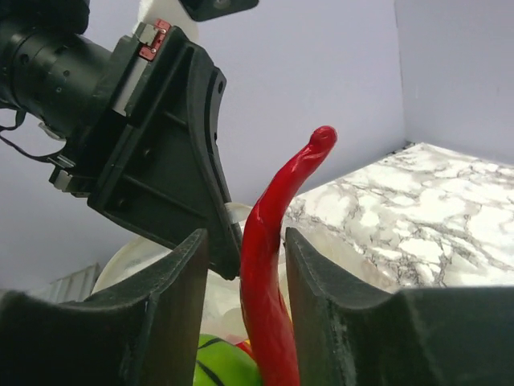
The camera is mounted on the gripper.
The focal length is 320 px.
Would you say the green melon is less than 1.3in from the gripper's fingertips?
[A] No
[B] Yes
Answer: [A] No
